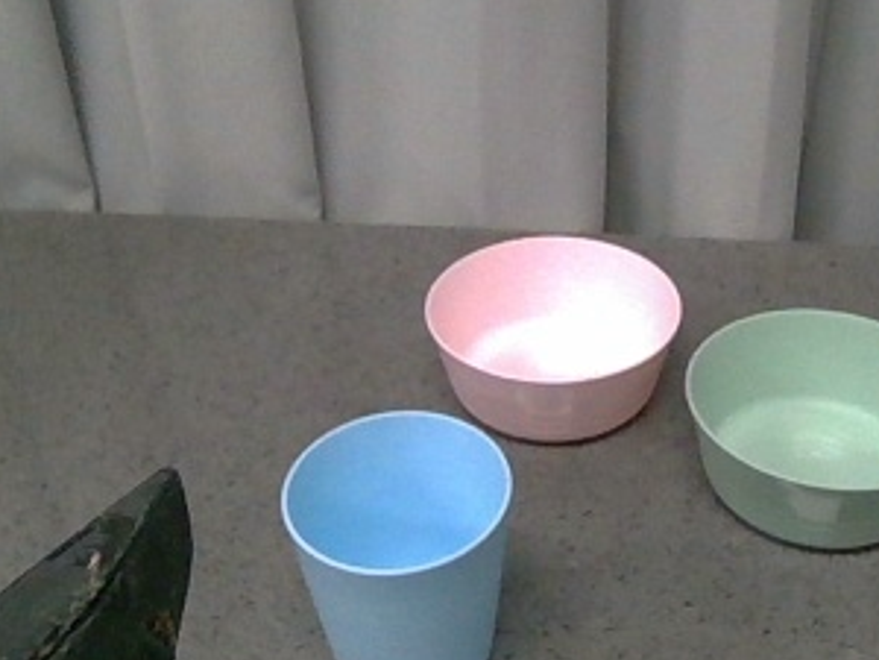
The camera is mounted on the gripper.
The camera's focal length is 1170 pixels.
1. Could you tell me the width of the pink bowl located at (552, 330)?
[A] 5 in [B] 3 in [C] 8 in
[A]
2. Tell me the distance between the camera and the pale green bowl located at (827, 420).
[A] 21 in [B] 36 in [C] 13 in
[A]
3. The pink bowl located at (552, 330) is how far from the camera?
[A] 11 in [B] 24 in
[B]
